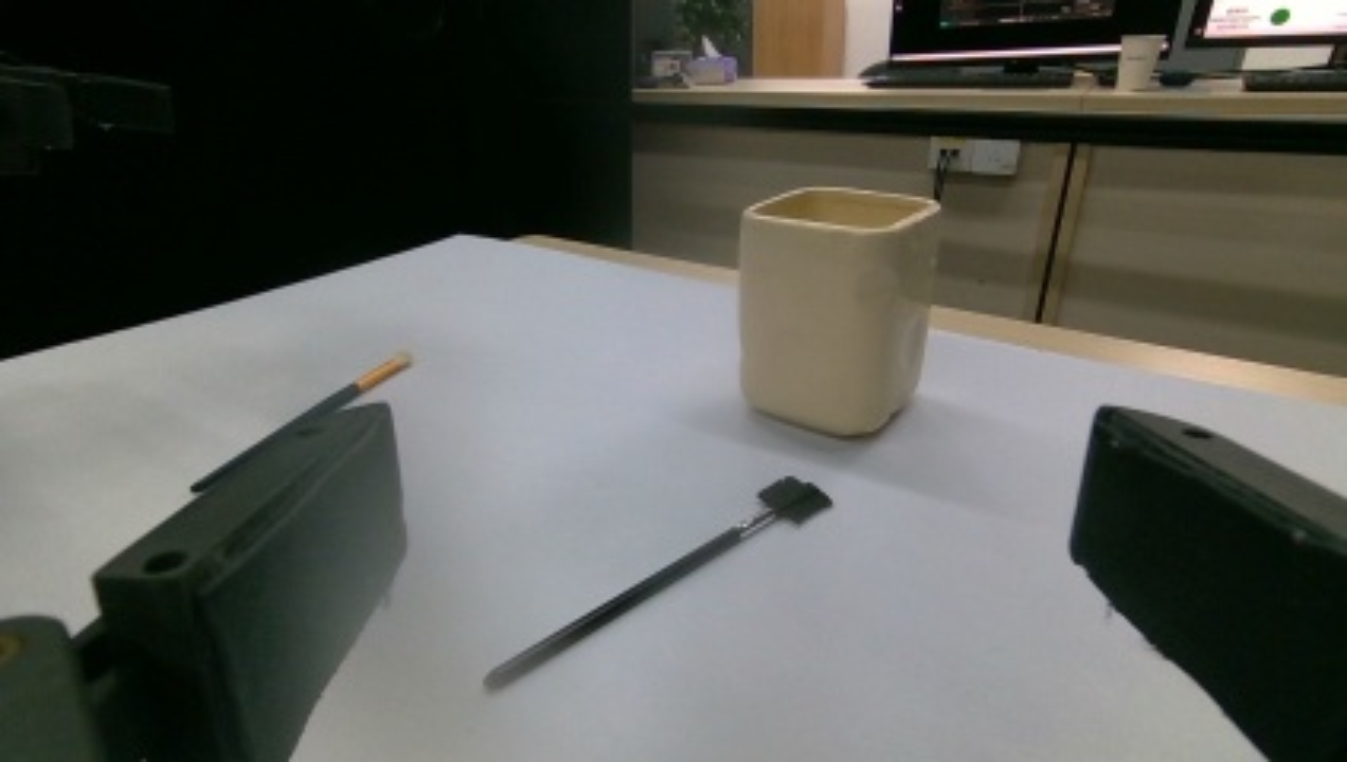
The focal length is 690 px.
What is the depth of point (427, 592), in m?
0.267
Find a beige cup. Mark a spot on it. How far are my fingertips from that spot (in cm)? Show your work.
Where the fingertips would meet: at (727, 419), depth ≈ 11.2 cm
Beige cup: at (840, 246), depth ≈ 30.7 cm
Forward = object depth - fingertip depth = 30.7 - 11.2 = 19.5 cm
Right of the fingertips ≈ 6.6 cm
Down from the fingertips ≈ -6.6 cm
Distance = √(forward² + right² + down²) = √(19.5² + 6.6² + (-6.6)²) = 21.6 cm
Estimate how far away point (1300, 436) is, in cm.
34.1
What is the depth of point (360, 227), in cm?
141.2
